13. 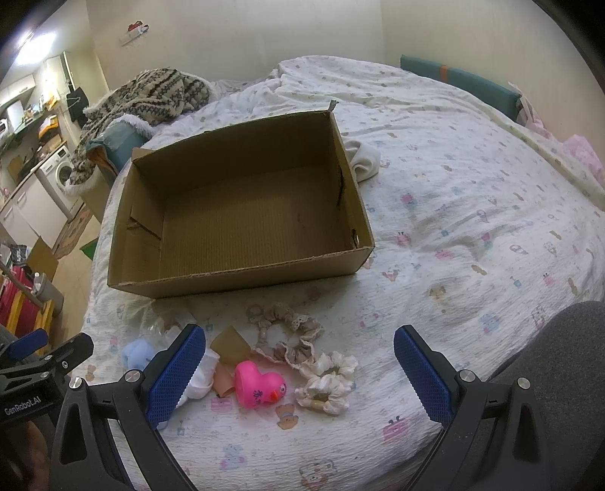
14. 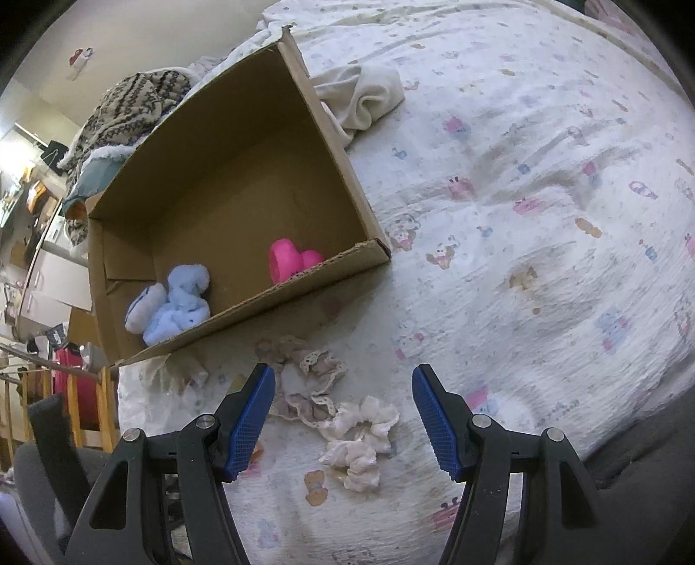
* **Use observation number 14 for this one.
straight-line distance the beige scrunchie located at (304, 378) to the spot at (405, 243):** 5.1 inches
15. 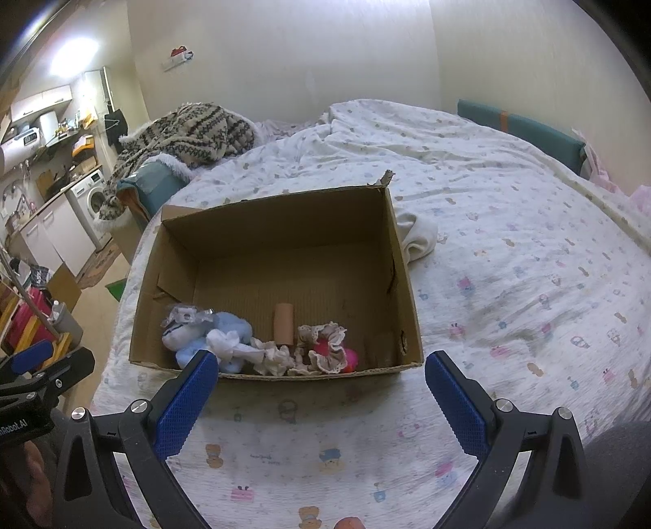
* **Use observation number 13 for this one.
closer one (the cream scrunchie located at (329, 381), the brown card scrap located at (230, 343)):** The cream scrunchie
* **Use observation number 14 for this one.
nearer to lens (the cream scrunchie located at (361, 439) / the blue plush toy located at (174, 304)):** The cream scrunchie
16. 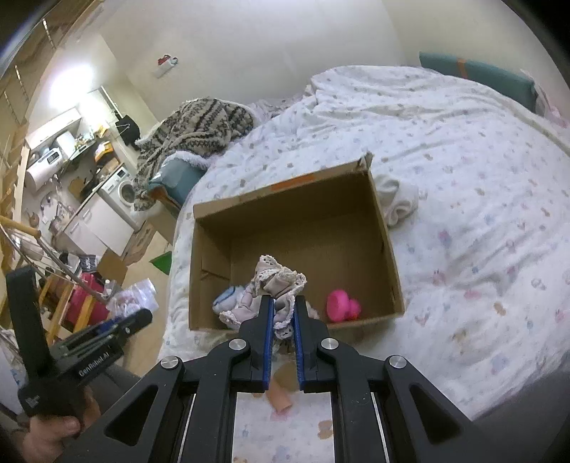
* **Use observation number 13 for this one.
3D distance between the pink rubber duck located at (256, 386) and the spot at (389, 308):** 5.8 inches
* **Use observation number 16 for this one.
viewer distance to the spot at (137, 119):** 93.5 inches
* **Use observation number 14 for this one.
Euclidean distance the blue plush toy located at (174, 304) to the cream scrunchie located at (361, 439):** 8.4 inches
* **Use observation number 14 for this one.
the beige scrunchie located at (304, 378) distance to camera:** 7.6 inches
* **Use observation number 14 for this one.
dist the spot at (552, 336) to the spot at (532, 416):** 2.0 inches
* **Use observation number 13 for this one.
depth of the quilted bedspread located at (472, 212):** 11.3 inches
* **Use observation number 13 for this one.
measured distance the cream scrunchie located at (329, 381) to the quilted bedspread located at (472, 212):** 12.8 inches
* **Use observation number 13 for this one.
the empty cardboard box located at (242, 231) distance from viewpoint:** 12.1 inches
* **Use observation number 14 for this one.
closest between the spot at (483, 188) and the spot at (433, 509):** The spot at (433, 509)
